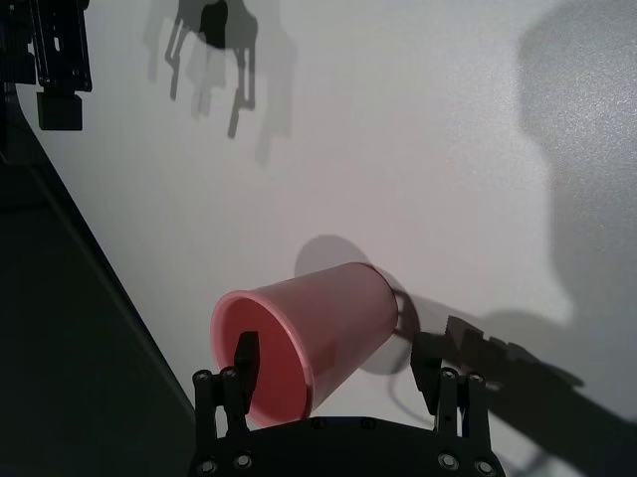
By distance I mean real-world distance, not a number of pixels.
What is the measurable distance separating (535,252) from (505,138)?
5.0 cm

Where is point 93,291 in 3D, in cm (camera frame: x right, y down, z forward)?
(-59.4, 14.4, 103.6)

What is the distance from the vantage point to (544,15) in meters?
0.145

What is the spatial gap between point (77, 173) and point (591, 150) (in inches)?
22.13

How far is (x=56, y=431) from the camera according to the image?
2.471 feet

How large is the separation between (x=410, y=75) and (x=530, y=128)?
0.198ft

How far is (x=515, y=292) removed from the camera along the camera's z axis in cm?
17.3

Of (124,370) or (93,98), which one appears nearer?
(93,98)

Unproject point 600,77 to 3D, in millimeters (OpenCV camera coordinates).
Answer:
(102, -58, 138)

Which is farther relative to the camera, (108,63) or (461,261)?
(108,63)

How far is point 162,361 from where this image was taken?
0.744 m

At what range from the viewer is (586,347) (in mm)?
158

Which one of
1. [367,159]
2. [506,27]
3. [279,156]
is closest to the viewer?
[506,27]

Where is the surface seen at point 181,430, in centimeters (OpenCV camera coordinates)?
(-28.9, 41.9, 83.9)

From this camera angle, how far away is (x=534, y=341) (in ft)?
0.561

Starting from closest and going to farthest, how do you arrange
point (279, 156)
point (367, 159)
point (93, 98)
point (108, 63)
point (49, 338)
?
point (367, 159) < point (279, 156) < point (108, 63) < point (93, 98) < point (49, 338)

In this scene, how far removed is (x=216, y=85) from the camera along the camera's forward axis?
283 millimetres

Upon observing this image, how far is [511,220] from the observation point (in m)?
0.168

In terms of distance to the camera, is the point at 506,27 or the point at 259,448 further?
the point at 506,27

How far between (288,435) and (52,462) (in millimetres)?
854

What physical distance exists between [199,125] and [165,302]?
202 mm

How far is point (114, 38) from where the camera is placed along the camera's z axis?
0.370 meters

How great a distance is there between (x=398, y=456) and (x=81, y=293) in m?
1.120
